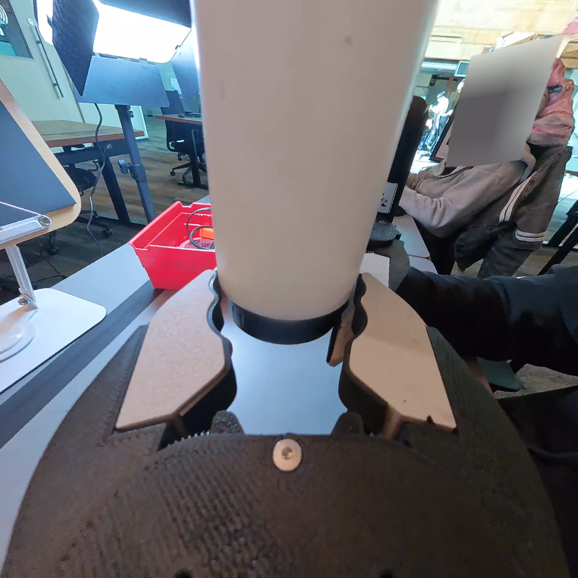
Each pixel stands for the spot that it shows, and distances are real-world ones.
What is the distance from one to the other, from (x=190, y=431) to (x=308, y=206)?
0.073 m

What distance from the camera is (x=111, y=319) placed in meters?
0.401

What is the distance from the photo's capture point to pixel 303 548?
0.127 feet

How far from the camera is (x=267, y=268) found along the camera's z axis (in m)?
0.091

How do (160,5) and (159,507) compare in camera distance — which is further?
(160,5)

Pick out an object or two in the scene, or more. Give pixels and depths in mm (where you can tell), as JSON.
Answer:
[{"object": "red bin", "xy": [175, 250], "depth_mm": 401}, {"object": "grey table", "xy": [94, 281], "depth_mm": 473}, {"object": "black base band", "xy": [281, 328]}, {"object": "tall white bottle", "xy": [290, 156], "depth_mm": 68}, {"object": "seated person", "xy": [484, 203], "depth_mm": 836}]

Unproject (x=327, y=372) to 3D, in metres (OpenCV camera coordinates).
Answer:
(0.055, 0.122, 0.353)

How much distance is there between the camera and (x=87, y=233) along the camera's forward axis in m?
2.040

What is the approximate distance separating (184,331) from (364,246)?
76 mm

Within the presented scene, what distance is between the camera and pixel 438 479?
0.047 m

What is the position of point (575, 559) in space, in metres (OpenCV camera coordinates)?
(0.247, 0.234, 0.210)

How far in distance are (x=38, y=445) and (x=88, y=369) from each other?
92 millimetres

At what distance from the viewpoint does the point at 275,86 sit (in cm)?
6.0

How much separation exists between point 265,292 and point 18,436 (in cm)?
36.2

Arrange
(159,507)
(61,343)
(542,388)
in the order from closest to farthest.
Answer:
(159,507), (61,343), (542,388)

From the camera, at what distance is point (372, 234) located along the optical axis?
189 mm

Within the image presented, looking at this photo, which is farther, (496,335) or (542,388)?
(542,388)

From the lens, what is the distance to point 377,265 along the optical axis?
0.164 m
